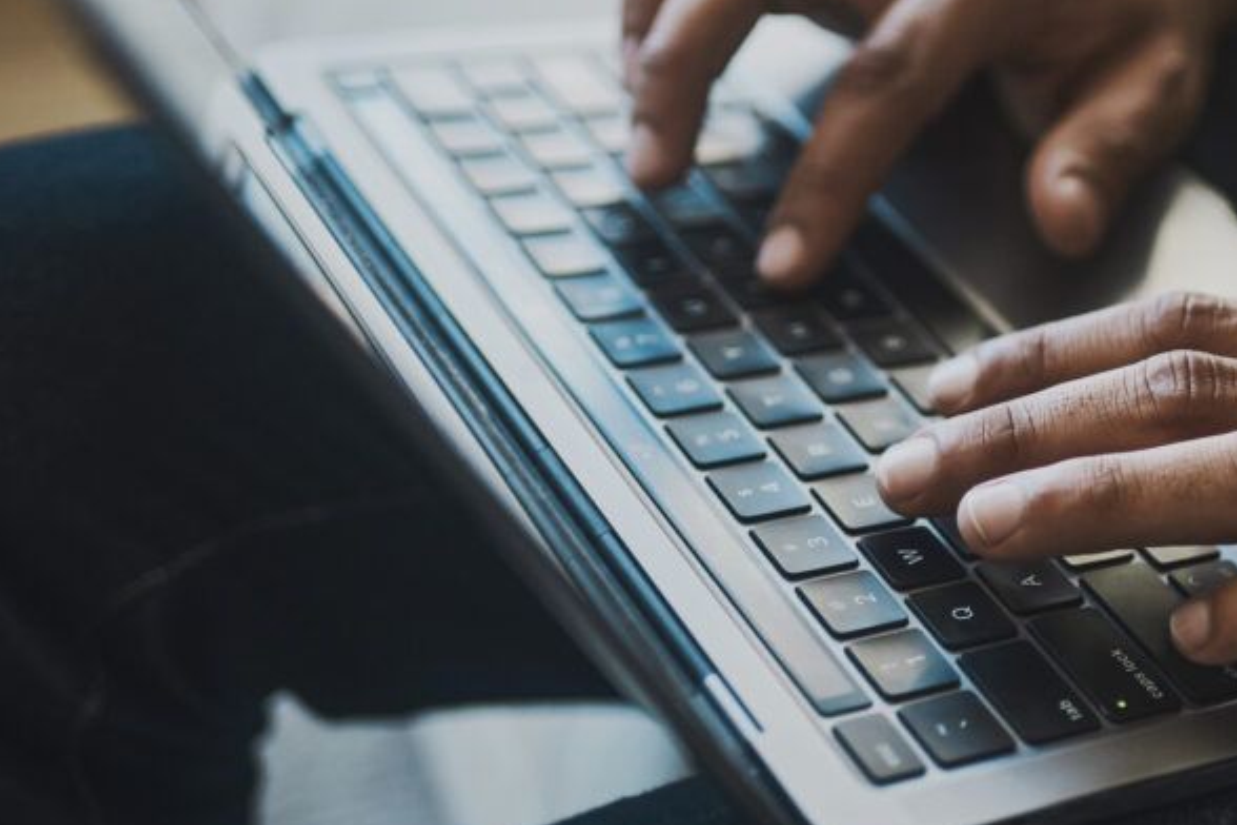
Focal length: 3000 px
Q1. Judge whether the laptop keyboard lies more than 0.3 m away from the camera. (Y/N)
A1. Y

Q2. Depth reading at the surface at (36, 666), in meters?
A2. About 0.740 m.

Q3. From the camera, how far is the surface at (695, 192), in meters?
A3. 0.779 m, roughly.

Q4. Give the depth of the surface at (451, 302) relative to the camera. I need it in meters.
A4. Its depth is about 0.698 m.

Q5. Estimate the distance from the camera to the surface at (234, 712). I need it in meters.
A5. Looks like 0.804 m.

